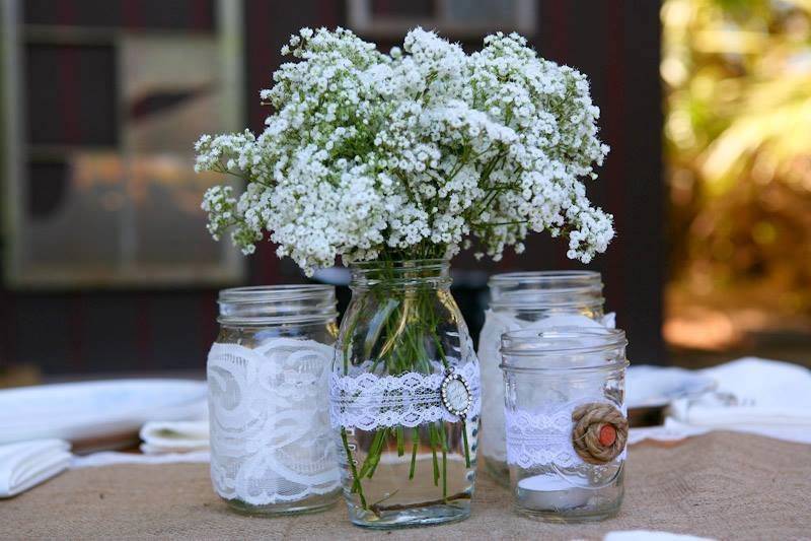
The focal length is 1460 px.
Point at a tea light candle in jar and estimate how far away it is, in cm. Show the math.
Pixel: (566, 420)
Opposite edges: (562, 329), (570, 520)
Apparent span = √((570 − 562)² + (520 − 329)²) = 191 px
Physical span ≈ 12.3 cm
Depth = focal length × physical span / apparent span = 1460 × 12.3 / 191 = 94.0 cm
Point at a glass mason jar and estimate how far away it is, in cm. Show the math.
Pixel: (404, 398)
Opposite edges: (400, 262), (409, 524)
Apparent span = √((409 − 400)² + (524 − 262)²) = 262 px
Physical span ≈ 17.0 cm
Depth = focal length × physical span / apparent span = 1460 × 17.0 / 262 = 94.7 cm
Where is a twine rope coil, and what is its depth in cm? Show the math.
Pixel: (594, 431)
Opposite edges: (594, 402), (602, 463)
Apparent span = √((602 − 594)² + (463 − 402)²) = 62 px
Physical span ≈ 3.9 cm
Depth = focal length × physical span / apparent span = 1460 × 3.9 / 62 = 91.8 cm
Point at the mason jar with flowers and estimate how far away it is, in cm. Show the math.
Pixel: (407, 227)
Opposite edges: (390, 524), (419, 28)
Apparent span = √((419 − 390)² + (524 − 28)²) = 497 px
Physical span ≈ 32.2 cm
Depth = focal length × physical span / apparent span = 1460 × 32.2 / 497 = 94.6 cm
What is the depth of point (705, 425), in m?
1.216
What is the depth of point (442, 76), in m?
0.945
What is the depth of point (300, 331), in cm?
100.8
